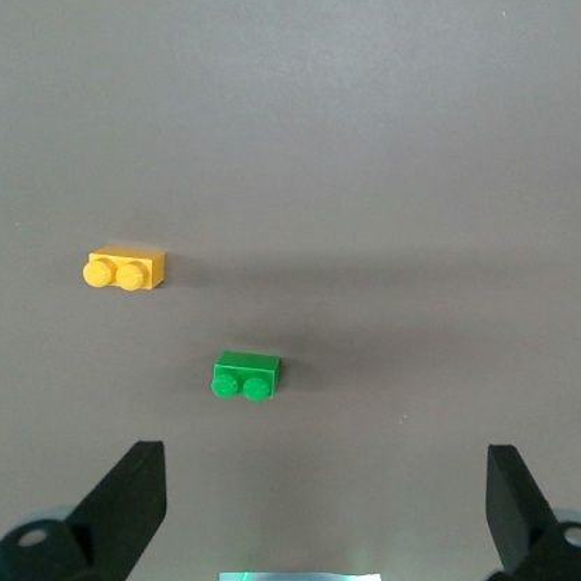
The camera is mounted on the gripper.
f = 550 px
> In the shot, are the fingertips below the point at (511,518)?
no
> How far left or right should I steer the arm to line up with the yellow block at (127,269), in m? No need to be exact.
left by 0.22 metres
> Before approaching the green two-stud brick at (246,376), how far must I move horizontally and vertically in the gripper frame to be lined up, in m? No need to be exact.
left by 0.11 metres / down by 0.10 metres
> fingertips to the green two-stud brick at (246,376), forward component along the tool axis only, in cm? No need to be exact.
39 centimetres
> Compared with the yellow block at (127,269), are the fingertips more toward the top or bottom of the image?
bottom
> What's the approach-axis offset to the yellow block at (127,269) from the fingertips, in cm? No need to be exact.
37 centimetres
